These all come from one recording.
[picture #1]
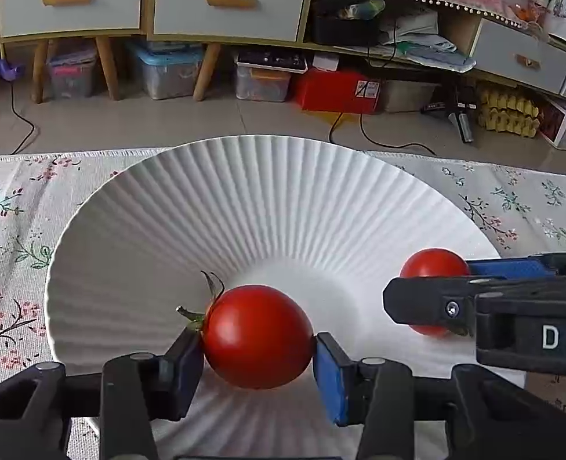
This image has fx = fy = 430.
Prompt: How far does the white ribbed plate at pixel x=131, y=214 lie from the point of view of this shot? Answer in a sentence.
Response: The distance from the camera to the white ribbed plate at pixel x=131, y=214 is 7.7 inches.

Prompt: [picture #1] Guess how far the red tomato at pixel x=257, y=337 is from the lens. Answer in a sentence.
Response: The scene depth at the red tomato at pixel x=257, y=337 is 5.1 inches.

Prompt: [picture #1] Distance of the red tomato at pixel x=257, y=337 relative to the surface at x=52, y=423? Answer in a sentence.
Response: From the surface at x=52, y=423 to the red tomato at pixel x=257, y=337 it is 2.8 inches.

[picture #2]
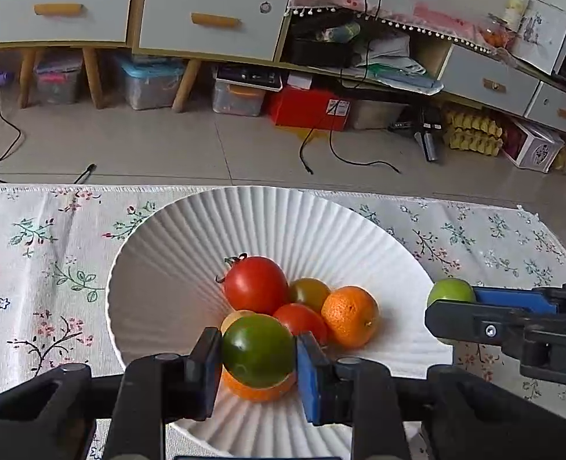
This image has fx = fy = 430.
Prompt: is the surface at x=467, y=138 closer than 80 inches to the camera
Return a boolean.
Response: true

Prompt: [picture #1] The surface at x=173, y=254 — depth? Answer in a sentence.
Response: The distance between the camera and the surface at x=173, y=254 comes out to 7.9 inches.

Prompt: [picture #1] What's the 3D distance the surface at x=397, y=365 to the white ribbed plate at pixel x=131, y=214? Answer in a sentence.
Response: The surface at x=397, y=365 and the white ribbed plate at pixel x=131, y=214 are 5.7 inches apart.

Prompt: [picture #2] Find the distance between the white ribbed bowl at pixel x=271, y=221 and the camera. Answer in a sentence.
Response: As far as I can tell, the white ribbed bowl at pixel x=271, y=221 is 12.2 inches from the camera.

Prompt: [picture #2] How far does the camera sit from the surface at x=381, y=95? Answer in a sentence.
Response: The surface at x=381, y=95 sits 49.5 inches from the camera.

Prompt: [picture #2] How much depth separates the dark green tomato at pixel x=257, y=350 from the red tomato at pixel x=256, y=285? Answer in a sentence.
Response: Relative to the dark green tomato at pixel x=257, y=350, the red tomato at pixel x=256, y=285 is further back by 4.2 inches.

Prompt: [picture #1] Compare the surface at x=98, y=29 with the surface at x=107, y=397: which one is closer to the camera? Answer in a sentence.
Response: Checking the surface at x=98, y=29 against the surface at x=107, y=397, the one with less depth is the surface at x=107, y=397.

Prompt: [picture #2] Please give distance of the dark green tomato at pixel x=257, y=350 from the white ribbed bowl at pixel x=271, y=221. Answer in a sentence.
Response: The distance from the dark green tomato at pixel x=257, y=350 to the white ribbed bowl at pixel x=271, y=221 is 6.7 inches.

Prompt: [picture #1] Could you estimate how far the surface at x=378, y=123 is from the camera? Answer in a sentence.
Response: From where the picture was taken, the surface at x=378, y=123 is about 46.2 inches away.

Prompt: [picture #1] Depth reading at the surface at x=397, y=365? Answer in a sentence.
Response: Relative to the camera, the surface at x=397, y=365 sits at a depth of 3.9 inches.

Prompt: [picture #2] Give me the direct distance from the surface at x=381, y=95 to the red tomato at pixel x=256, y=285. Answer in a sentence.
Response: As the crow flies, the surface at x=381, y=95 to the red tomato at pixel x=256, y=285 is 45.0 inches.

